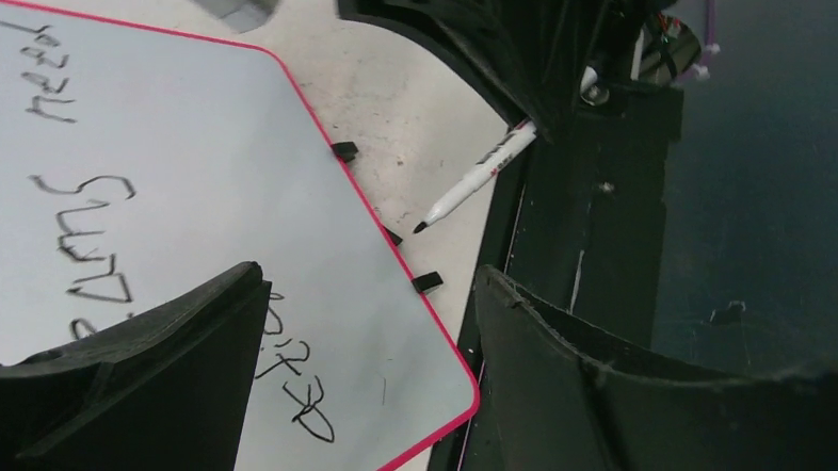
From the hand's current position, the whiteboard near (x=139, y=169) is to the left.
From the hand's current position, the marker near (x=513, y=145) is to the right.
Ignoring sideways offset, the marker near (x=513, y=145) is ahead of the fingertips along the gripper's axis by 3 in.
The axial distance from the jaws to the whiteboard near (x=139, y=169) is 6 in.
